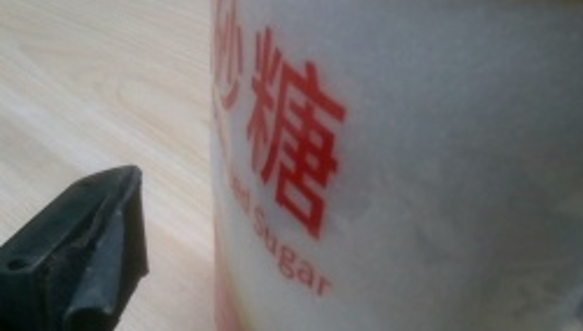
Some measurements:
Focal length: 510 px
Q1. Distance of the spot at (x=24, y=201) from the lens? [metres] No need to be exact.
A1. 0.21 m

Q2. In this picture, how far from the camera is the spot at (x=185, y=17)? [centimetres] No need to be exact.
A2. 38 cm

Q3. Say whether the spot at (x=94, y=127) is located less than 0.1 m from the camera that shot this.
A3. No

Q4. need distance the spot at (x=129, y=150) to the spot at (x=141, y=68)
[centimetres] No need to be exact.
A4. 9 cm

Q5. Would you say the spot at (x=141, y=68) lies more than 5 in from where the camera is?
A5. Yes

